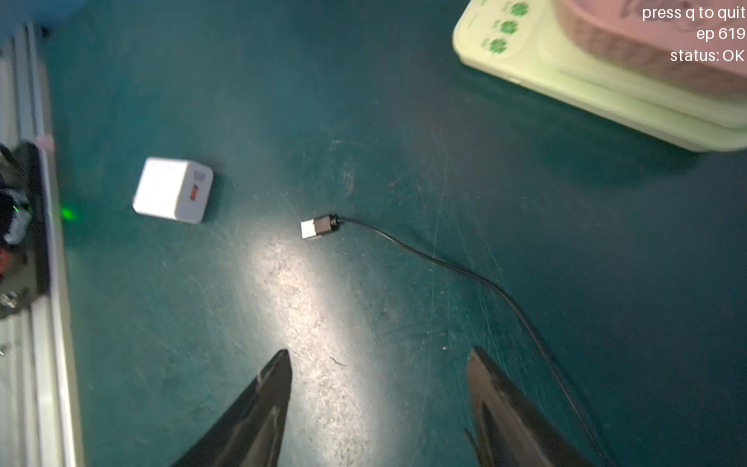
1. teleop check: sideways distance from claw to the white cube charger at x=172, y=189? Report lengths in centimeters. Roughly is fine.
left by 18 centimeters
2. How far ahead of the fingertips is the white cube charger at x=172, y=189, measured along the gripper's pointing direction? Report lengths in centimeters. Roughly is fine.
15 centimeters
